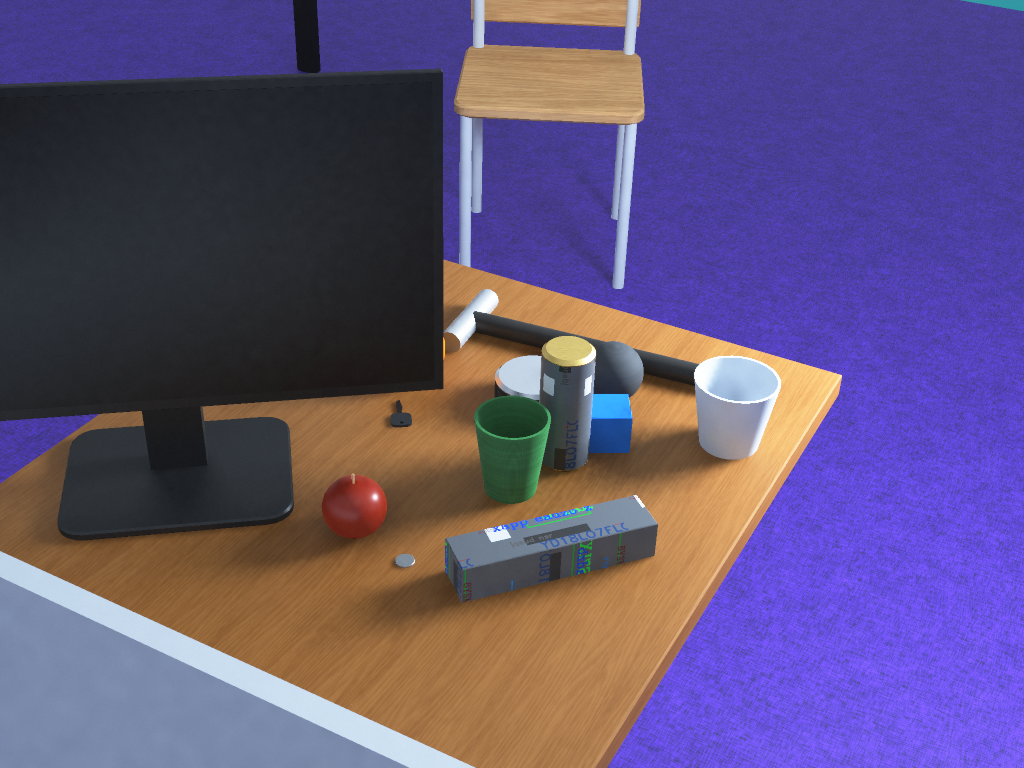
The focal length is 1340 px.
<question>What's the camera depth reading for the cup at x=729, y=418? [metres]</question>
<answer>1.34</answer>
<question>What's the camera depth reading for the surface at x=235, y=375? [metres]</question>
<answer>1.27</answer>
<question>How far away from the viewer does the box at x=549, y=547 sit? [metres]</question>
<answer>1.20</answer>
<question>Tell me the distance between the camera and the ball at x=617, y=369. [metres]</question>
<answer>1.42</answer>
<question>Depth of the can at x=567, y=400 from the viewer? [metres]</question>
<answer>1.31</answer>
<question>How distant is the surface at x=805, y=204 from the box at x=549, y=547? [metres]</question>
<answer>2.73</answer>
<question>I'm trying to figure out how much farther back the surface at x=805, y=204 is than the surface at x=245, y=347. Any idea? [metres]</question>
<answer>2.48</answer>
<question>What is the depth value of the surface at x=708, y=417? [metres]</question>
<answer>1.36</answer>
